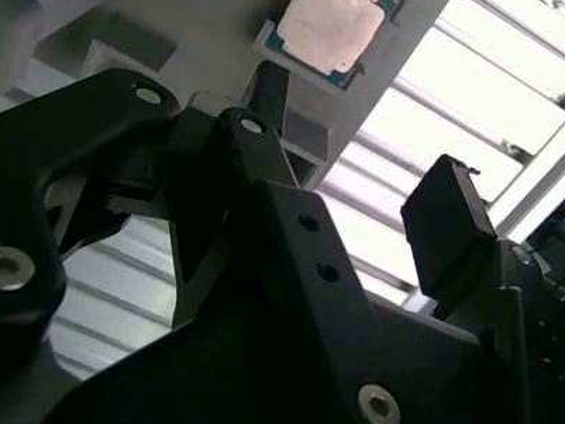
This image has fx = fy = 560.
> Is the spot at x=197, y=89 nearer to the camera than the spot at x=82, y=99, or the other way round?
the spot at x=82, y=99
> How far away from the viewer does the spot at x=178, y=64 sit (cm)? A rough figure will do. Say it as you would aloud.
thirty centimetres
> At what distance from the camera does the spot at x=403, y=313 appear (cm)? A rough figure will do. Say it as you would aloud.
nine centimetres
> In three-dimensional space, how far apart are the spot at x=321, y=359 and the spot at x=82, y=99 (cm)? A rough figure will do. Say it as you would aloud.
six centimetres
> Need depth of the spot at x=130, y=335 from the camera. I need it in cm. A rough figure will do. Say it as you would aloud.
forty-three centimetres
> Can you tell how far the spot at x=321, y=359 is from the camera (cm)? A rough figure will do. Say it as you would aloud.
seven centimetres
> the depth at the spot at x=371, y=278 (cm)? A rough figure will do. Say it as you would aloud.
thirty-eight centimetres
